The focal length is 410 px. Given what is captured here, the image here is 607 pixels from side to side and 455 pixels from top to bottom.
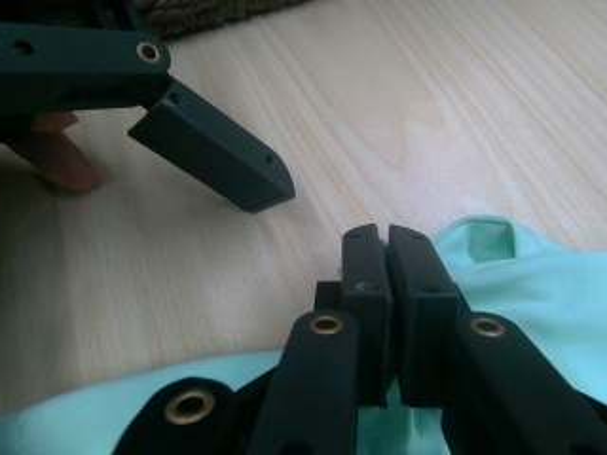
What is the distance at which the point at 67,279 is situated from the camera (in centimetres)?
12.5

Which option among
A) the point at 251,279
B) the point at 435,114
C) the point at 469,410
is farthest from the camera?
the point at 435,114

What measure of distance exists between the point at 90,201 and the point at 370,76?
4.15 inches

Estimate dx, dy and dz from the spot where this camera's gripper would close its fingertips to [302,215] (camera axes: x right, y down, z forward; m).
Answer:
(-0.019, -0.010, 0.016)

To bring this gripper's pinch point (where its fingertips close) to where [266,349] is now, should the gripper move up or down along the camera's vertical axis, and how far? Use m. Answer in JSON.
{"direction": "down", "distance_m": 0.023}

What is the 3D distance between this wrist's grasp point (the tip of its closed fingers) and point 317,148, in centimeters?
4.5

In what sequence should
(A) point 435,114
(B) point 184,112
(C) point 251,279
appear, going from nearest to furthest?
1. (B) point 184,112
2. (C) point 251,279
3. (A) point 435,114

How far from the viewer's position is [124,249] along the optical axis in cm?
12.8

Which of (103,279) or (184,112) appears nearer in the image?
(184,112)

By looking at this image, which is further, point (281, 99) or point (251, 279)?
point (281, 99)

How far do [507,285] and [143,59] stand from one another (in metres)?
0.093

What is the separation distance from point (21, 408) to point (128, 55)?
0.090 metres

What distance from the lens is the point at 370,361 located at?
0.074 meters

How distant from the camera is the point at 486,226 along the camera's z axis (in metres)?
0.091

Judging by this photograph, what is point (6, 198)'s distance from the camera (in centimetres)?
14.1

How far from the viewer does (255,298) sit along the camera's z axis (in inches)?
4.59

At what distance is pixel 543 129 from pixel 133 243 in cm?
13.8

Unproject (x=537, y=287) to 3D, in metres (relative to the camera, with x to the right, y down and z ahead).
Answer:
(0.047, 0.012, 0.079)

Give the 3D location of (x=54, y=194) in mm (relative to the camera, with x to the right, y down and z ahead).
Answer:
(-80, -11, 140)

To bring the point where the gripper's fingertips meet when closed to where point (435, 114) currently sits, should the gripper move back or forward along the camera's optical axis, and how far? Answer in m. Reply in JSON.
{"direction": "forward", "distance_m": 0.030}

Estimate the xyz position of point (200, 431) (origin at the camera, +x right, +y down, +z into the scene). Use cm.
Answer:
(-1.3, 2.5, 5.2)

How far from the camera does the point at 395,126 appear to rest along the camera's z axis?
0.140 meters

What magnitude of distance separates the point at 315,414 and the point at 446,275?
37 mm

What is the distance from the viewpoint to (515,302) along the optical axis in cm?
8.0

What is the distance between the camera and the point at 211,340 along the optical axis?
0.112 meters

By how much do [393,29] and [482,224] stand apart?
0.353ft

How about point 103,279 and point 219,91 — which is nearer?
point 103,279
